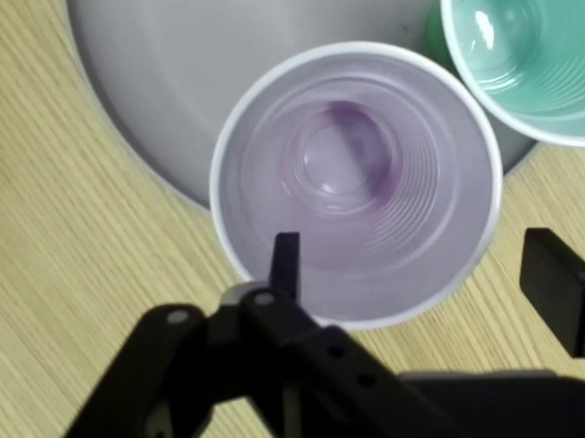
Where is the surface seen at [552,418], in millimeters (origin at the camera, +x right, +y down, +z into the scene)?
(43, 33, 87)

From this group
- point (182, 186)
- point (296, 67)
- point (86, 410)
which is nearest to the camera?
point (86, 410)

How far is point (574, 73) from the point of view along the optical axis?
0.221 m

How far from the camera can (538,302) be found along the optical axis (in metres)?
0.153

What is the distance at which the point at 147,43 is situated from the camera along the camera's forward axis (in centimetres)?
27.7

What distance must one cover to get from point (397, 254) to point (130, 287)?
0.567ft

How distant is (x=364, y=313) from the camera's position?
6.94 inches

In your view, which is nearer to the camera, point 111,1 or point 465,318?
point 111,1

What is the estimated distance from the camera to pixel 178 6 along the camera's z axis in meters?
0.273

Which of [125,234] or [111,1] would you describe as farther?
[125,234]

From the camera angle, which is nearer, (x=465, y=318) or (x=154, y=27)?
(x=154, y=27)

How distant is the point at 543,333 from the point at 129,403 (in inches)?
10.68

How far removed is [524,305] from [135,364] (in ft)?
0.833

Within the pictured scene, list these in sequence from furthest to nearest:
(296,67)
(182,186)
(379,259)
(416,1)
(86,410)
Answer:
(182,186) → (416,1) → (379,259) → (296,67) → (86,410)

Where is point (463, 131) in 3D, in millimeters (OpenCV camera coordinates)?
(57, -29, 173)

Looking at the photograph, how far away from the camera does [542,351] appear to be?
0.302 m

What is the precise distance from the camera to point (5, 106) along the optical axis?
0.960 ft

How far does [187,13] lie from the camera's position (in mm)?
274

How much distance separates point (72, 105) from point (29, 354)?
151mm

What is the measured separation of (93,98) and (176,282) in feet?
0.360

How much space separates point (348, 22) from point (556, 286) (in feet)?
0.592

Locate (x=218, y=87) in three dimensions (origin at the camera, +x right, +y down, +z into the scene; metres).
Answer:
(-0.039, -0.070, 0.281)

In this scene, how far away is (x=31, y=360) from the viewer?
1.070ft
